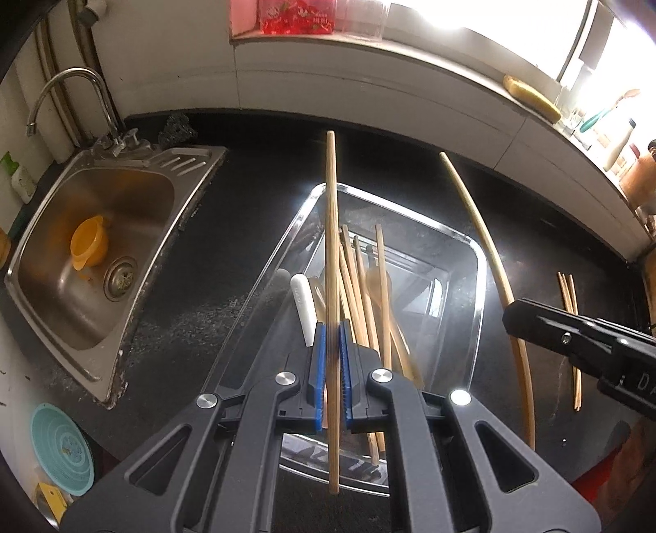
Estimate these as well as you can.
3D distance between pixel (521, 210) and pixel (425, 60):
32.1 cm.
range to pixel (247, 247):
27.2 cm.
direct distance pixel (247, 247)–pixel (383, 128):
27.0 cm.
lens-to-pixel (521, 210) distance:
36.6 cm.
range offset pixel (425, 60) behind pixel (469, 371):
4.2 cm.
